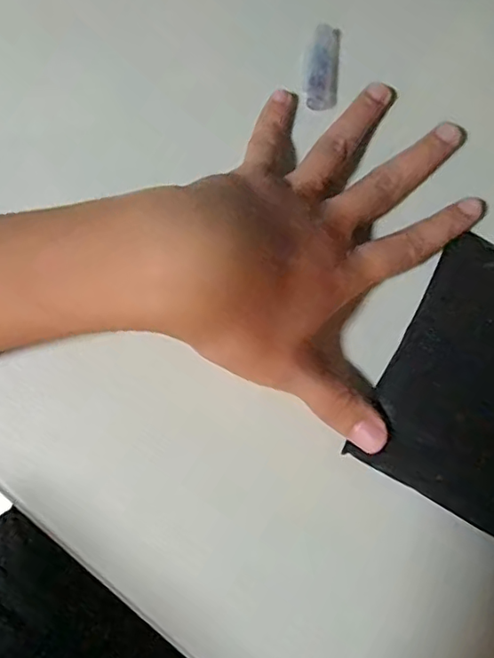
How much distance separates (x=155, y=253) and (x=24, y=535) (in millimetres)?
332

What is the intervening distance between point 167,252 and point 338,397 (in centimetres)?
10.9

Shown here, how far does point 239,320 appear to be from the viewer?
0.738ft

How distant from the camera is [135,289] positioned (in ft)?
0.676

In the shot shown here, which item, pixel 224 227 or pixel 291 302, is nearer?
pixel 224 227

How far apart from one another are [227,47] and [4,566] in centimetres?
44.8

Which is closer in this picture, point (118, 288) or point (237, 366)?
point (118, 288)

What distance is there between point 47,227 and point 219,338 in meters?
0.082

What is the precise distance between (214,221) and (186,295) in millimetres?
30

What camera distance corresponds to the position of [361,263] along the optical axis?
27.3 cm

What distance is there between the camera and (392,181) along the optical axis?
0.935ft

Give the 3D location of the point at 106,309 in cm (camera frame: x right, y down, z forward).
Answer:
(-5.2, -0.7, 20.9)

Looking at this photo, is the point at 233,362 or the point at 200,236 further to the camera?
the point at 233,362

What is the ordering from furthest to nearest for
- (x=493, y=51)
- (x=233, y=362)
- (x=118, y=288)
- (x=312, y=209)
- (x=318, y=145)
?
(x=493, y=51) > (x=318, y=145) > (x=312, y=209) > (x=233, y=362) > (x=118, y=288)

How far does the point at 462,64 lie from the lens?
364mm

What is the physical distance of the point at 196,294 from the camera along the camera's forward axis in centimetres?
21.3

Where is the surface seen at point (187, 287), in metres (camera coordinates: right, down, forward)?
(-0.022, -0.016, 0.210)

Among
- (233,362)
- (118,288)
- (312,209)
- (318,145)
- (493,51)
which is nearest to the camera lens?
(118,288)

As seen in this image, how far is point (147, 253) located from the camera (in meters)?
0.208

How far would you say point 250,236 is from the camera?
219 millimetres

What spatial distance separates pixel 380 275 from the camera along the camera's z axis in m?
0.279

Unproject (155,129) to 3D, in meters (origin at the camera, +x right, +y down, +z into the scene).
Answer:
(-0.081, -0.177, 0.493)

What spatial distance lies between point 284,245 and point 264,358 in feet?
0.159
